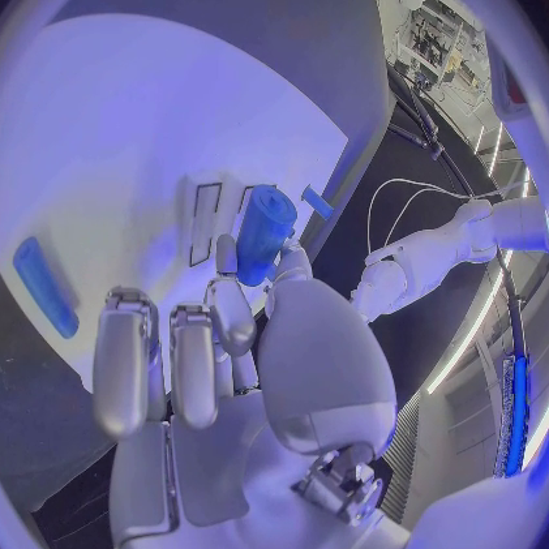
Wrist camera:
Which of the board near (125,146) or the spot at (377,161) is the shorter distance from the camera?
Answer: The board near (125,146).
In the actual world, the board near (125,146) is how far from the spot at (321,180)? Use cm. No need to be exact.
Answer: Approx. 27 centimetres.
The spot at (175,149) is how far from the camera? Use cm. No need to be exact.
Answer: Approx. 8 centimetres.
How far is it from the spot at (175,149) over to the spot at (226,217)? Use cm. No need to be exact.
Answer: Approx. 6 centimetres.
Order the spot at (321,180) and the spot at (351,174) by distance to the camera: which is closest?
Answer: The spot at (321,180).
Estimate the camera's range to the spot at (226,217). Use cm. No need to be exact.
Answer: Approx. 13 centimetres.
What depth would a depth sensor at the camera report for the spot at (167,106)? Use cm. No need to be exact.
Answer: Approx. 6 centimetres.
